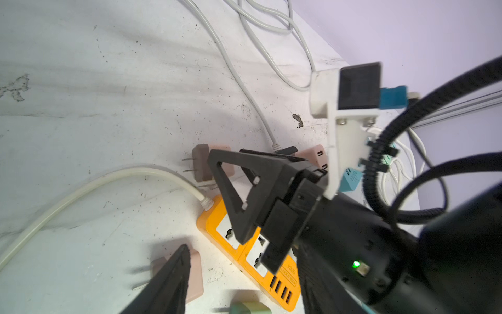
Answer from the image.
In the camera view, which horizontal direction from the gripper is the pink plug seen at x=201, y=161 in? Left
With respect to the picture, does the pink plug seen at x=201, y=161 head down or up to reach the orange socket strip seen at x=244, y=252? Down
